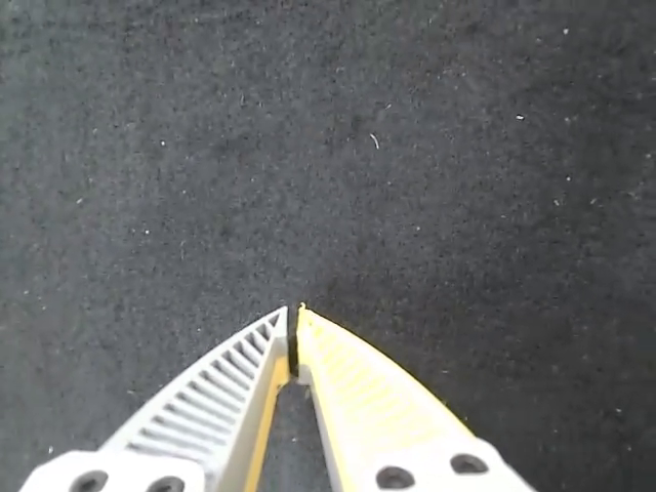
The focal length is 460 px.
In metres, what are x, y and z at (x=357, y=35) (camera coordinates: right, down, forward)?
(0.012, -0.060, 0.138)

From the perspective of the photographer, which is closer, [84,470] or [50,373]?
[84,470]

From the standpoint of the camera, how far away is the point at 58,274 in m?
0.140

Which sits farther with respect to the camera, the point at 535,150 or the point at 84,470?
the point at 535,150

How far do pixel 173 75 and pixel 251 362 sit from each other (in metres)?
0.092

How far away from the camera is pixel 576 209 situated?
0.417 ft

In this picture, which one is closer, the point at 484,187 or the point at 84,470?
the point at 84,470

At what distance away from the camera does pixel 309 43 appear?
0.139 m

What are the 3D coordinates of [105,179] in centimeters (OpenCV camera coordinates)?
(-6.4, -1.8, 14.2)

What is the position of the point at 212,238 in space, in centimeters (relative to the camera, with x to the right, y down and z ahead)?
(-3.0, 0.0, 13.6)

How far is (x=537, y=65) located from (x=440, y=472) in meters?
0.113

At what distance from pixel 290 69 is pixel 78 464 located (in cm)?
11.2

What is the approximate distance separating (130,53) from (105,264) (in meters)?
0.065

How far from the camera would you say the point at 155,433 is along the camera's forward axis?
0.079 m

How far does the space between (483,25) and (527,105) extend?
27 millimetres

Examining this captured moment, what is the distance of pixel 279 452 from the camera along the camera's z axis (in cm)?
12.8

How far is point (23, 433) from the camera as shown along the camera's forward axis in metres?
0.137

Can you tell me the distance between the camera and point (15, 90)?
0.485 ft

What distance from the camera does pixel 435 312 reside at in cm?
12.8

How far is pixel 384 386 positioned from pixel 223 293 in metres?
0.060

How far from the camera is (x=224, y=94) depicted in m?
0.140
